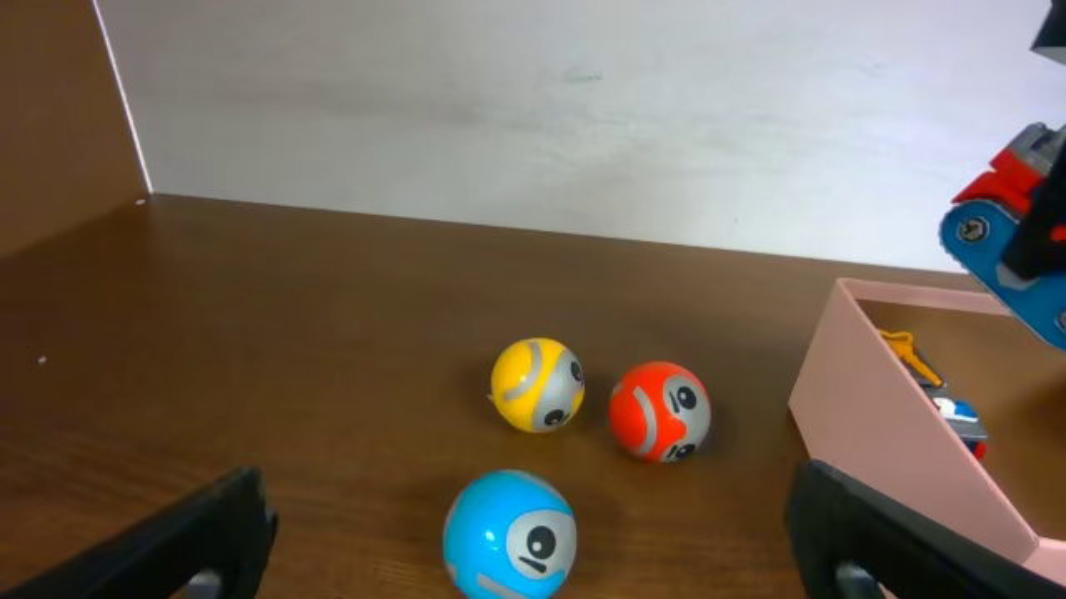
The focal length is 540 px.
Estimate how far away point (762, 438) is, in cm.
35.7
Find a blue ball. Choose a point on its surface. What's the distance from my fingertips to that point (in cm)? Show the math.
Where the fingertips would meet: at (530, 492), depth ≈ 9.5 cm
Blue ball: at (508, 524), depth ≈ 22.1 cm
Forward = object depth - fingertip depth = 22.1 - 9.5 = 12.6 cm
Right of the fingertips ≈ -1.0 cm
Down from the fingertips ≈ 5.8 cm
Total distance = √(forward² + right² + down²) = √(12.6² + (-1.0)² + 5.8²) = 13.9 cm
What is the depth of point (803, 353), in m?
0.45
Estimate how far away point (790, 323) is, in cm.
48.9
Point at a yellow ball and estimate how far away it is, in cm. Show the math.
Pixel: (538, 375)
Edges: (537, 338), (537, 431)
Apparent size = 431 - 338 = 93 px
True size ≈ 5.7 cm
Distance = focal length × true size / apparent size = 540 × 5.7 / 93 = 33.1 cm
